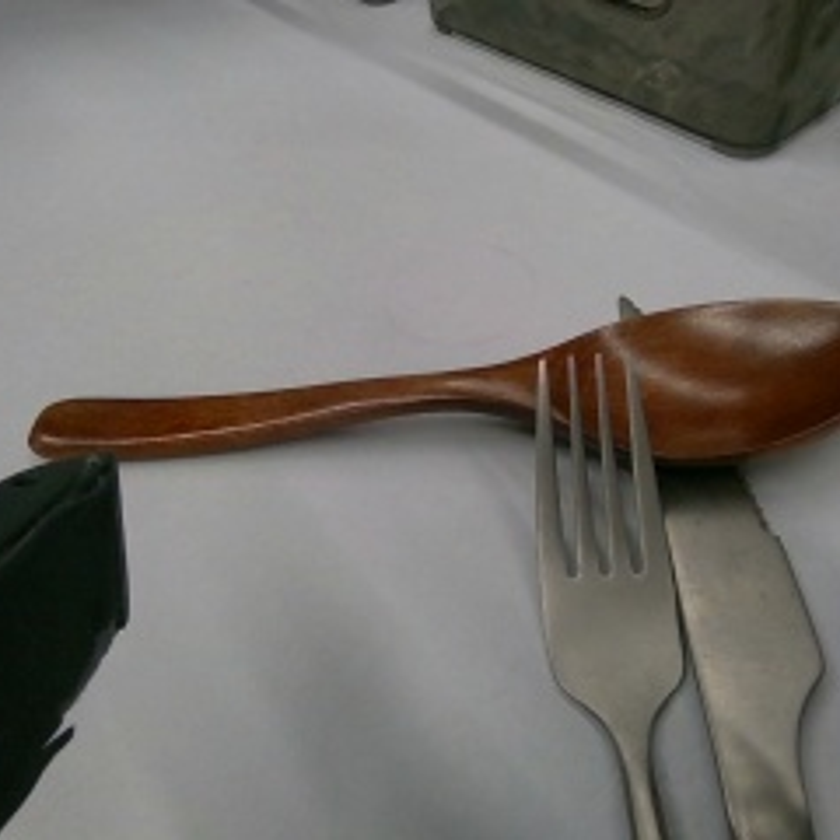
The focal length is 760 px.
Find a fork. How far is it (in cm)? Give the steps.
Location: (614, 638)
Edge pixels: (545, 606), (674, 591)
Apparent size = sqrt((674 - 545)^2 + (606 - 591)^2) = 130 px
Actual size ≈ 2.3 cm
Distance = focal length * actual size / apparent size = 760 * 2.3 / 130 = 13.4 cm
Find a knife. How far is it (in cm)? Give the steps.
Location: (747, 621)
Edge pixels: (695, 663), (815, 635)
Apparent size = sqrt((815 - 695)^2 + (663 - 635)^2) = 123 px
Actual size ≈ 2.1 cm
Distance = focal length * actual size / apparent size = 760 * 2.1 / 123 = 13.0 cm
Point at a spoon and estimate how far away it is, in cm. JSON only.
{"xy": [761, 372], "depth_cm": 14.2}
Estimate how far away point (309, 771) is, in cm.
12.6
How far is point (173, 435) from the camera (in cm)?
17.2
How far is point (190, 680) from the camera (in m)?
0.139
